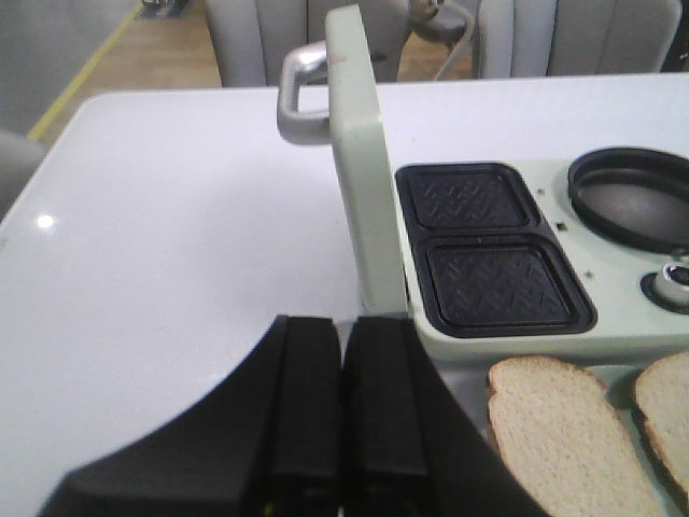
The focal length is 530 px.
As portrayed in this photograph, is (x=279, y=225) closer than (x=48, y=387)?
No

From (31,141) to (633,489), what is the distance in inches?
30.97

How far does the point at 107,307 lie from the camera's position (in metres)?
0.51

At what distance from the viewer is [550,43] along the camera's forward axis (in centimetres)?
132.4

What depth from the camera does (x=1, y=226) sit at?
0.60m

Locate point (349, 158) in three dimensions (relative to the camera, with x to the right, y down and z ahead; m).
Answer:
(0.002, -0.044, 0.303)

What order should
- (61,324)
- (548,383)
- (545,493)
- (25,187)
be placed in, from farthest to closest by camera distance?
(25,187), (61,324), (548,383), (545,493)

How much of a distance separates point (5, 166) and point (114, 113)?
17.9 cm

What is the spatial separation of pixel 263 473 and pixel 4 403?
17.99 inches

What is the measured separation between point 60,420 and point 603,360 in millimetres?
442

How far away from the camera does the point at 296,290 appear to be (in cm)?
53.0

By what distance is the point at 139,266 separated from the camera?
555mm

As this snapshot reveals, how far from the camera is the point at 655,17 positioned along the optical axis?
3.984 ft

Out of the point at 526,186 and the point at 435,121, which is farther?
the point at 435,121

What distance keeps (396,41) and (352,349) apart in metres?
1.29

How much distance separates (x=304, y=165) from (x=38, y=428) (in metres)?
0.42

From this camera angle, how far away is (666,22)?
1.20 m

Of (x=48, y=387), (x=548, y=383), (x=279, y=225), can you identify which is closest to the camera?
(x=548, y=383)

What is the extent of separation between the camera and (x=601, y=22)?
1.28m

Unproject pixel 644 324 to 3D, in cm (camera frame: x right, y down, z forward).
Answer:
(23.7, 7.1, 42.2)

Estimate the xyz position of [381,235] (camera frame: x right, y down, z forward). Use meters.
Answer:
(0.023, 0.000, 0.329)

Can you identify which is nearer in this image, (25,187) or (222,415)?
(222,415)

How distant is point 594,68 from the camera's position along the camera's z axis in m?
1.33
